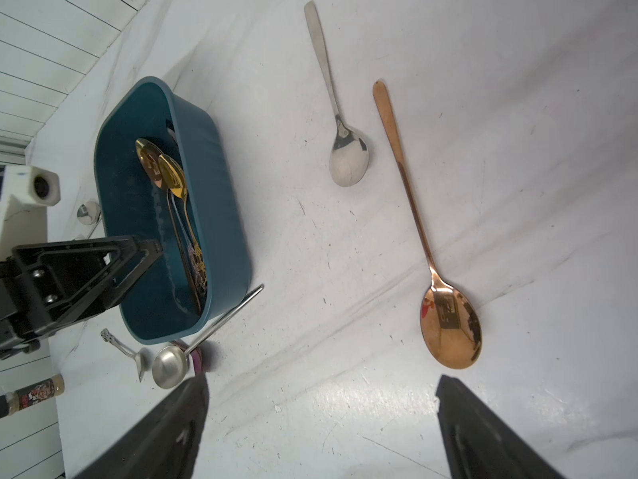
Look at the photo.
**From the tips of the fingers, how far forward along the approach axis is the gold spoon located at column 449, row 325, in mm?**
76 millimeters from the fingertips.

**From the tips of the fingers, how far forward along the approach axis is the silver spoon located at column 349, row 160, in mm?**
166 millimeters from the fingertips.

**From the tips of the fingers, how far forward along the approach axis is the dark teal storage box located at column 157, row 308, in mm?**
195 millimeters from the fingertips.

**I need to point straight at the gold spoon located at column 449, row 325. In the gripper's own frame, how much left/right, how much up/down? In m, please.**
The alignment correction needed for the gold spoon located at column 449, row 325 in gripper coordinates is 0.086 meters right and 0.041 meters down.

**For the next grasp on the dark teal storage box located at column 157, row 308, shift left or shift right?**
Left, I think.

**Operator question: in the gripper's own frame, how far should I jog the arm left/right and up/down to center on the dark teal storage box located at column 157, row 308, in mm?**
It's 202 millimeters left and 129 millimeters down in the gripper's frame.

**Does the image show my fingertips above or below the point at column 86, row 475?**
The fingertips appear above the point at column 86, row 475 in the image.

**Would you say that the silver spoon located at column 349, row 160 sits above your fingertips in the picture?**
Yes.

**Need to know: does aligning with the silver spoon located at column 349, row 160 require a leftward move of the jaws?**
no

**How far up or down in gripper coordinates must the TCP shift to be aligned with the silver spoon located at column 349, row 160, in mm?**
The up/down move of the end effector in its own frame that lines it up with the silver spoon located at column 349, row 160 is 43 millimeters up.

